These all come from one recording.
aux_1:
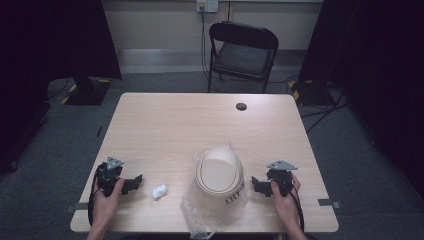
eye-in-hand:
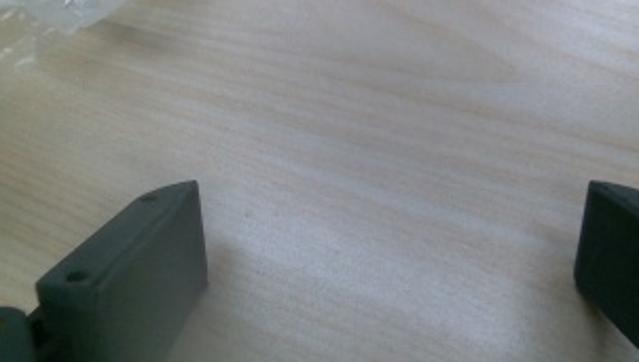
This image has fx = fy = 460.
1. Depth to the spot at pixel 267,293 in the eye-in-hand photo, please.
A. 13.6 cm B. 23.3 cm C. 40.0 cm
A
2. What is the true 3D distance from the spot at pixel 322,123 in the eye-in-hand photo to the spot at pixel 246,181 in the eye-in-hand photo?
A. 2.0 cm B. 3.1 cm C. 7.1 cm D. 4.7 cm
B
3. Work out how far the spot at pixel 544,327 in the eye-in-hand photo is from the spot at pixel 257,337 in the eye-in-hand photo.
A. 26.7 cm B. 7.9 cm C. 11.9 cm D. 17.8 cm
B
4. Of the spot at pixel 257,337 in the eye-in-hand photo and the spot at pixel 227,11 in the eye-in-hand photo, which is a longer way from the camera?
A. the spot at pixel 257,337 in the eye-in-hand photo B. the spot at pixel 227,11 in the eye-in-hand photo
B
